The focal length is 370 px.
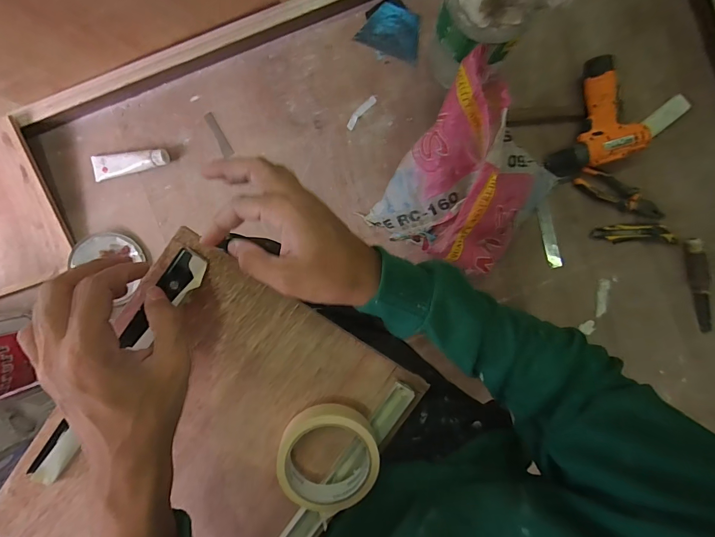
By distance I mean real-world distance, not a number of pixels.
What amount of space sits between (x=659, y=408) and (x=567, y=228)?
0.55 metres

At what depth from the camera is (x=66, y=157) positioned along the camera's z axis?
78.3 cm

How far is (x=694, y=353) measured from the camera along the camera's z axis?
31.62 inches

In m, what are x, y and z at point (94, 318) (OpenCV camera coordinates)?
(-0.169, 0.032, 0.238)

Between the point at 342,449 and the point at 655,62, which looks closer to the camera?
the point at 342,449

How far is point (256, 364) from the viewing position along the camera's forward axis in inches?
13.83

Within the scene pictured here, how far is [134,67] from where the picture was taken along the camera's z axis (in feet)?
2.41

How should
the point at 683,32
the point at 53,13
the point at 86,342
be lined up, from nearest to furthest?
the point at 86,342, the point at 53,13, the point at 683,32

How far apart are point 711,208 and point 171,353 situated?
3.359 feet

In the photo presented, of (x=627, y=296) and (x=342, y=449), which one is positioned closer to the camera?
(x=342, y=449)

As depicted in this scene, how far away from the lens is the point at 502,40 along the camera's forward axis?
1.868 feet

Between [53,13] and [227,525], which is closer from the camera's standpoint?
[227,525]

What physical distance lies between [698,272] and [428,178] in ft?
1.86

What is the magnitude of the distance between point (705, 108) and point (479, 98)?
492 millimetres

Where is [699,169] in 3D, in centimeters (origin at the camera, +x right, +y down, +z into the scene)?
(70.1, -20.3, 75.8)

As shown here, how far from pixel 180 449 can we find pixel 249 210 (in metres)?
0.25

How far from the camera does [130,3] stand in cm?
58.8

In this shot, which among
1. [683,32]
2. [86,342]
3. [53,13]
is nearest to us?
[86,342]

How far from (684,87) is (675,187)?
206 millimetres

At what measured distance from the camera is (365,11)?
0.74 metres

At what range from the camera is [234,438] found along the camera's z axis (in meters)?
0.36

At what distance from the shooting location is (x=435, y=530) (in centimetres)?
30.2

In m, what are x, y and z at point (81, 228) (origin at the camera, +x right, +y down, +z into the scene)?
(-0.601, -0.088, 0.805)
